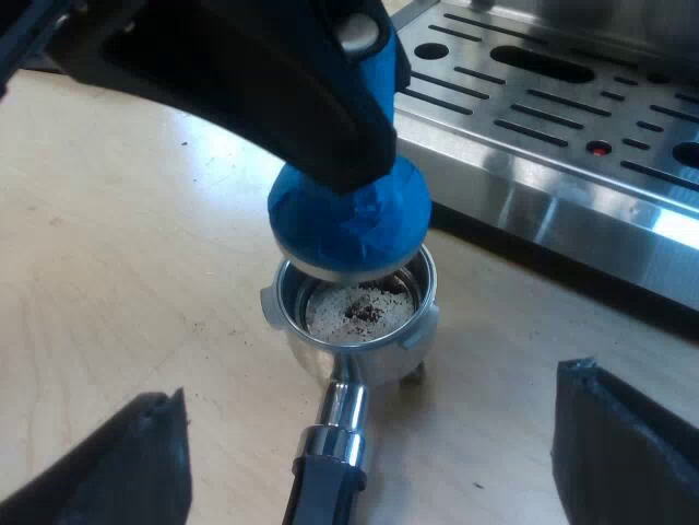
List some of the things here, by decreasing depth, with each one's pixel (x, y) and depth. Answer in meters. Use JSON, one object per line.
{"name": "stainless steel espresso machine", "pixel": [570, 129], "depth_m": 0.306}
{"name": "metal portafilter", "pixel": [355, 339], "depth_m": 0.249}

